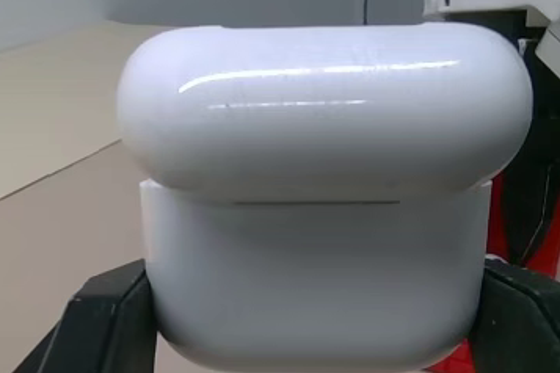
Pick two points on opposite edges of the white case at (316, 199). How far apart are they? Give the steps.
Real span ≈ 4.7 cm
Opposite edges: (142, 203), (488, 196)
Span in pixels = sqrt((488 - 142)^2 + (203 - 196)^2) = 346 px
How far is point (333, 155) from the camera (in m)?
0.070
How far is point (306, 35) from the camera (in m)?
0.073
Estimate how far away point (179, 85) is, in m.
0.070
